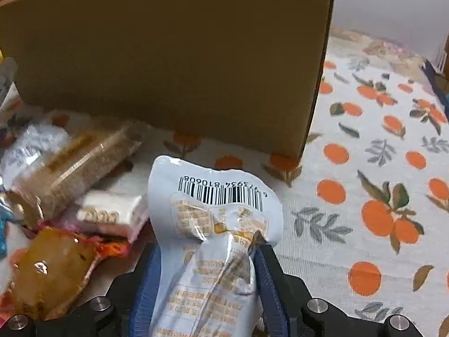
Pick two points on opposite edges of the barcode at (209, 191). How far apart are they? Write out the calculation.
Actual span: about 4.2 cm
Edges: (178, 187), (262, 198)
Span in the image = sqrt((262 - 178)^2 + (198 - 187)^2) = 85 px
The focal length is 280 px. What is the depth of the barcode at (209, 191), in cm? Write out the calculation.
Distance = focal length * actual span / span in the image = 280 * 4.2 / 85 = 13.8 cm
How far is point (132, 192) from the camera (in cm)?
17.7
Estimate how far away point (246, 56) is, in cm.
14.4
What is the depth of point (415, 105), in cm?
23.6
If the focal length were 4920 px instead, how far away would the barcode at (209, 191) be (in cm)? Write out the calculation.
Distance = focal length * actual span / span in the image = 4920 * 4.2 / 85 = 243.1 cm
